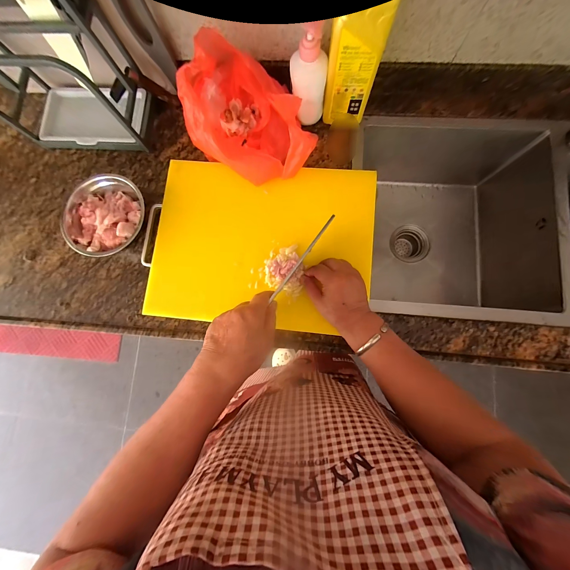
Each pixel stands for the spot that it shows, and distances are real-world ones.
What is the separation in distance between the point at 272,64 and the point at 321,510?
71.7 centimetres

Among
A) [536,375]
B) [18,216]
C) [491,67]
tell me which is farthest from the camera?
[536,375]

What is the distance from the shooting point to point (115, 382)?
1.452 metres

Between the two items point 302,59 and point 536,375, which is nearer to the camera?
point 302,59

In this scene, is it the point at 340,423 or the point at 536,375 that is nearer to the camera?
the point at 340,423

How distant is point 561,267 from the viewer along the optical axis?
1.549ft

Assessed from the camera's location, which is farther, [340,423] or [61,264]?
[61,264]

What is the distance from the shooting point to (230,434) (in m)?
0.266

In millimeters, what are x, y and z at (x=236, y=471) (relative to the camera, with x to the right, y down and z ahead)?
(-41, 157, 203)

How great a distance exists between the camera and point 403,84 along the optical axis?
0.510 metres

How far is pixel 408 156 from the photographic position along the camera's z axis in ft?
2.248

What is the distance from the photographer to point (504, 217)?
604 millimetres

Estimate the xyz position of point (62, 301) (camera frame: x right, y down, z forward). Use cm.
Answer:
(-52.0, 4.0, 56.4)

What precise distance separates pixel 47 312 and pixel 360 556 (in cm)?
74.1

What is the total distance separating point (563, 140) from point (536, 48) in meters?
0.185

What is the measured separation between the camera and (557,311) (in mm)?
474

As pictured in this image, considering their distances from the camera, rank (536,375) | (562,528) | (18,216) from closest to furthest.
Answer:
1. (562,528)
2. (18,216)
3. (536,375)

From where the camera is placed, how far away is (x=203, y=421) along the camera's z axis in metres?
0.278

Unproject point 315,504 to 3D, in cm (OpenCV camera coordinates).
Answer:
(2.3, 16.7, 18.4)

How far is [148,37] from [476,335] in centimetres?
85.1

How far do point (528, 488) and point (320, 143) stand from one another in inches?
23.84

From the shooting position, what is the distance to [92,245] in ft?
1.687

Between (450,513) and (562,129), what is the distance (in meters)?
0.727
